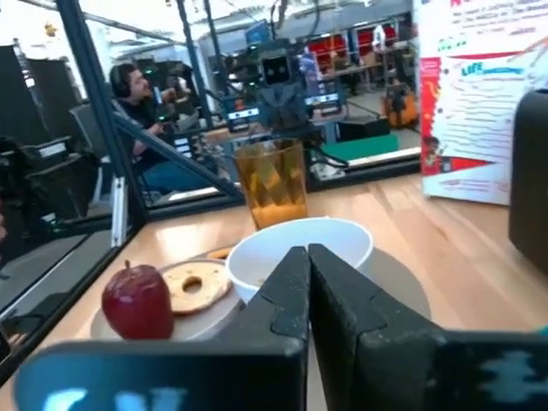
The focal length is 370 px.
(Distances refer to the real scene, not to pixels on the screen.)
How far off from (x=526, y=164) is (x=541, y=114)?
0.051m

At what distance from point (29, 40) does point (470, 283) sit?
13.455ft

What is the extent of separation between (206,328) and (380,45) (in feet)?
16.850

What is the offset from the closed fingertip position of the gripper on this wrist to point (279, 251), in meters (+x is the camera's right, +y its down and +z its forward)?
(-0.002, 0.038, 0.338)

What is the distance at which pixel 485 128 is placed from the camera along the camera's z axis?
1.698 feet

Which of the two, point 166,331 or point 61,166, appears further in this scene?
point 61,166

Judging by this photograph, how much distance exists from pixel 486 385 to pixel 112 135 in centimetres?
79.5

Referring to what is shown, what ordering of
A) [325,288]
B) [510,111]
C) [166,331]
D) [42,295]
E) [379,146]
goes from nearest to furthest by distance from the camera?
[325,288], [166,331], [510,111], [42,295], [379,146]

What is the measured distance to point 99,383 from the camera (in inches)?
1.34

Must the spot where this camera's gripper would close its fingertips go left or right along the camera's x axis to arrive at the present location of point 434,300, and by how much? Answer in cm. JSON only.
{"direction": "right", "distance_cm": 15.2}

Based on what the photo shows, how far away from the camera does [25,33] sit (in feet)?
10.693

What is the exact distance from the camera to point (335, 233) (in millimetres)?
434

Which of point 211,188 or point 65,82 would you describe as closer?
point 211,188

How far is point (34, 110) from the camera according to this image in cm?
317.1

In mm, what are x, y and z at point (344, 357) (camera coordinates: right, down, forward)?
(13, 29, 70)

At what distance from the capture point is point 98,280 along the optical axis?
58.7cm

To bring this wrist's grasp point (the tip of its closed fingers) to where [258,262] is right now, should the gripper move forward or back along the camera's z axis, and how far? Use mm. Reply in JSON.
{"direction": "forward", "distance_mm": 322}

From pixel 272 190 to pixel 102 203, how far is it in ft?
2.036

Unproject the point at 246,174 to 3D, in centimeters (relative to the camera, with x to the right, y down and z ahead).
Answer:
(-3.6, -4.0, 47.2)

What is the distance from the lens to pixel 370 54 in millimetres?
4828

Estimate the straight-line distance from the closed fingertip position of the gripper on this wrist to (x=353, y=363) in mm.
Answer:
46

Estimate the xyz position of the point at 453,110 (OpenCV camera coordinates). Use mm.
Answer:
(264, -140, 548)

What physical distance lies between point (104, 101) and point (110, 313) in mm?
505

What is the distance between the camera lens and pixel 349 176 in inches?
29.79

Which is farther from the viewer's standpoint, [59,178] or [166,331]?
[59,178]

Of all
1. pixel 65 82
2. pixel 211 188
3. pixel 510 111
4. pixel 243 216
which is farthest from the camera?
pixel 65 82

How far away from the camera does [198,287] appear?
479 mm
